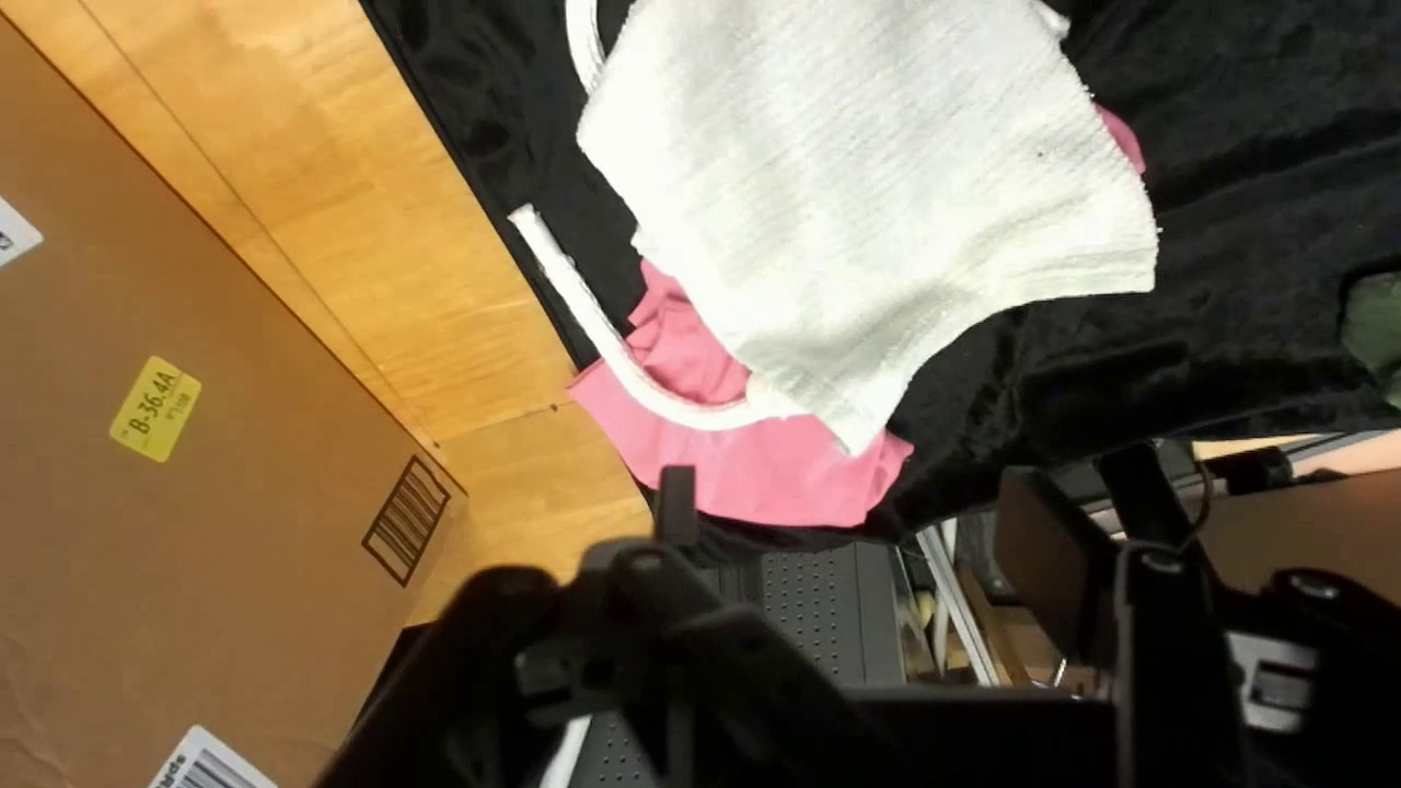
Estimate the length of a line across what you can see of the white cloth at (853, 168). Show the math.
Physical size ≈ 17.1 cm
Endpoints: (672, 275), (1057, 49)
Size in pixels = sqrt((1057 - 672)^2 + (275 - 49)^2) = 446 px
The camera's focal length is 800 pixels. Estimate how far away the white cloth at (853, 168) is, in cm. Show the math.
Depth = focal length * physical size / size in pixels = 800 * 17.1 / 446 = 30.7 cm
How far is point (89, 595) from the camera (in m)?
0.312
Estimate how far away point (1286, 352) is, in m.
0.399
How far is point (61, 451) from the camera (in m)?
0.323
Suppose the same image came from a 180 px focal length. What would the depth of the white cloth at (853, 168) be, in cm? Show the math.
Depth = focal length * physical size / size in pixels = 180 * 17.1 / 446 = 6.9 cm
